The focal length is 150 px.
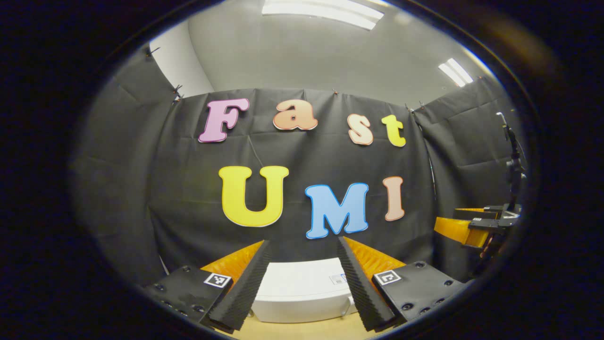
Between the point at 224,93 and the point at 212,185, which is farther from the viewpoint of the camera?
the point at 224,93

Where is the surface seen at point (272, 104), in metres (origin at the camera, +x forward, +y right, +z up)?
(0.868, -0.191, 0.502)

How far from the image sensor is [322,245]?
2.337ft

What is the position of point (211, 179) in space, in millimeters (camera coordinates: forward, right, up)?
(678, -466, -34)

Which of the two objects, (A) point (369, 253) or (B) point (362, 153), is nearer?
(A) point (369, 253)

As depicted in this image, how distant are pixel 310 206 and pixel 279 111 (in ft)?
2.16

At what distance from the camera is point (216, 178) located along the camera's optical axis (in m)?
0.69

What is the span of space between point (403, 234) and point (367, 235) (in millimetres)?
304

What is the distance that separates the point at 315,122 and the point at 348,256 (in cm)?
87.7

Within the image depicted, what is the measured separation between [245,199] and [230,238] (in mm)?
243

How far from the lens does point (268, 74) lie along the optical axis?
185.5 cm

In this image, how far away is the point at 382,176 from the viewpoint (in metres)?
0.86

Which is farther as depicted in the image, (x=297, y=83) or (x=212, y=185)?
(x=297, y=83)

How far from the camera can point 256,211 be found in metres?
0.69

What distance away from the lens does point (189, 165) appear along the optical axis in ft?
2.18

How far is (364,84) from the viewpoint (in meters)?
1.92

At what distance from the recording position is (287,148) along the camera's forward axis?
799 mm
